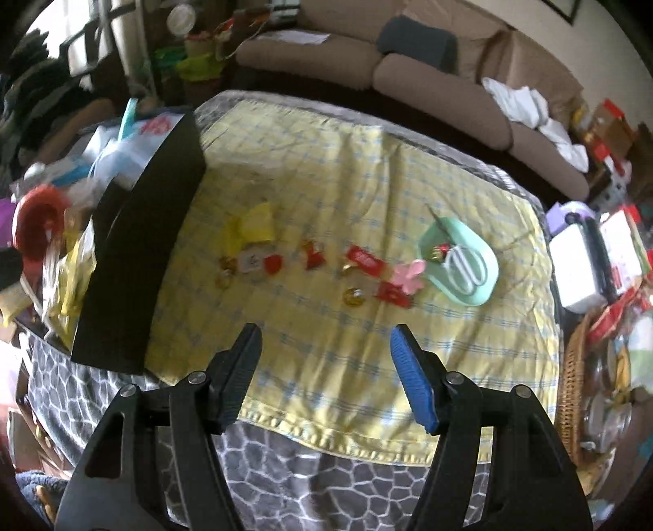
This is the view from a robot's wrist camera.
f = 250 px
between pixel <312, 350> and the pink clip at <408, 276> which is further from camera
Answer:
the pink clip at <408, 276>
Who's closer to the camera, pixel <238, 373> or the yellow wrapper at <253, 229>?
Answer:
pixel <238, 373>
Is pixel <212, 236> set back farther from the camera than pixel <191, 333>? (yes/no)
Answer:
yes
